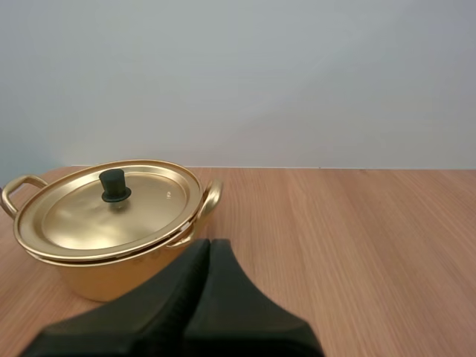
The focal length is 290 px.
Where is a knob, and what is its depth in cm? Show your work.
Location: (114, 184)
Edge pixels: (112, 169), (117, 201)
Apparent span = √((117 - 112)² + (201 - 169)²) = 32 px
Real span ≈ 3.2 cm
Distance from the camera = focal length × real span / apparent span = 290 × 3.2 / 32 = 29.0 cm
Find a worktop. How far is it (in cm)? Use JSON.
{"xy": [357, 245], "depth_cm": 33.3}
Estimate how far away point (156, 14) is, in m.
0.38
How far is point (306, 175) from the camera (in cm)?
47.9
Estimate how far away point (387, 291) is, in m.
0.28
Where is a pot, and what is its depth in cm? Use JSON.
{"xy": [97, 277], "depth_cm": 23.5}
